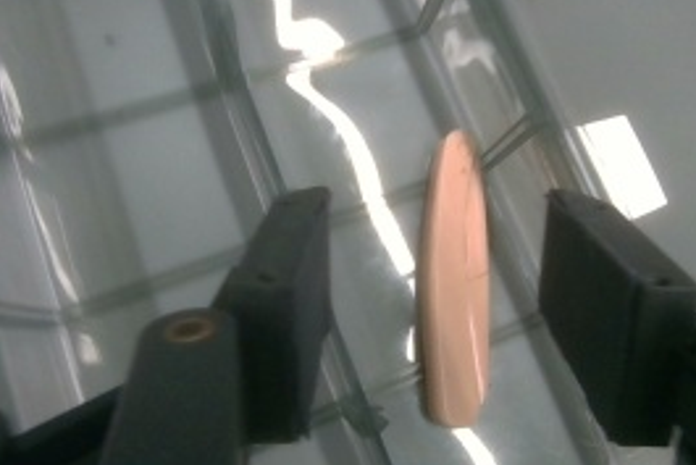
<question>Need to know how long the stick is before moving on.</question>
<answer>80 mm</answer>
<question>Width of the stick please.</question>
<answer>21 mm</answer>
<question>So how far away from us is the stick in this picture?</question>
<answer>155 mm</answer>
